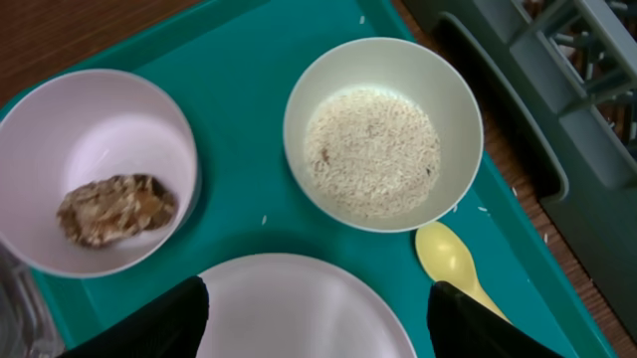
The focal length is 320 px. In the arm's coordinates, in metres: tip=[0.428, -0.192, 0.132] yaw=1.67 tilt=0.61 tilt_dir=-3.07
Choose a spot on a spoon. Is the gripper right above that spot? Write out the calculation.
Spoon: at (443, 253)
Spot straight below the gripper: (313, 259)
Offset right in the image ≈ 0.088 m
Offset up in the image ≈ 0.005 m
Image right, in the arm's axes = (cos(yaw), sin(yaw)) = (cos(1.67), sin(1.67)) = (-0.099, 0.995)
Image up, in the arm's axes = (-sin(yaw), cos(yaw)) = (-0.995, -0.099)
Move = offset right * image right + offset up * image up = 0.088 * (-0.099, 0.995) + 0.005 * (-0.995, -0.099) = (-0.014, 0.087) m
Goal = tip + move = (0.428, -0.192) + (-0.014, 0.087) = (0.414, -0.105) m
Length of the move = sqrt((-0.014)^2 + 0.087^2) = 0.088 m
Lined up (within 0.02 m)? 0.088 >= 0.02, so no
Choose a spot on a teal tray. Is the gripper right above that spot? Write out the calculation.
Teal tray: at (226, 55)
Spot straight below the gripper: (313, 259)
Offset right in the image ≈ -0.069 m
Offset up in the image ≈ 0.150 m
Image right, in the arm's axes = (cos(yaw), sin(yaw)) = (cos(1.67), sin(1.67)) = (-0.099, 0.995)
Image up, in the arm's axes = (-sin(yaw), cos(yaw)) = (-0.995, -0.099)
Move = offset right * image right + offset up * image up = -0.069 * (-0.099, 0.995) + 0.150 * (-0.995, -0.099) = (-0.142, -0.084) m
Goal = tip + move = (0.428, -0.192) + (-0.142, -0.084) = (0.286, -0.276) m
Length of the move = sqrt((-0.142)^2 + (-0.084)^2) = 0.165 m
Lined up (within 0.02 m)? 0.165 >= 0.02, so no
